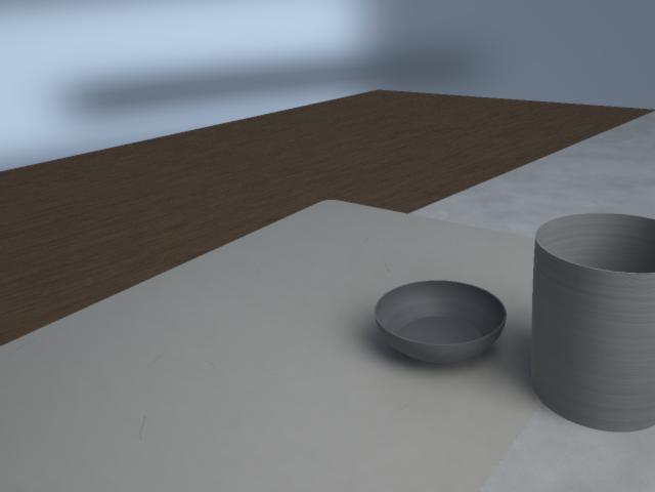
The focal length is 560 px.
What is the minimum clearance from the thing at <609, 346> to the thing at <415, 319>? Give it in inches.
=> About 0.8 inches
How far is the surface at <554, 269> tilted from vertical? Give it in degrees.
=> About 0 degrees
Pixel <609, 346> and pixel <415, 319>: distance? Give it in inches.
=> About 6.3 inches
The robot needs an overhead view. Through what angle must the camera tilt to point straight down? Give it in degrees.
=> About 67 degrees
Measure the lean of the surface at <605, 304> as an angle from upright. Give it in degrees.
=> About 1 degree
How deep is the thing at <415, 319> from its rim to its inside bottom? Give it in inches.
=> About 0.9 inches
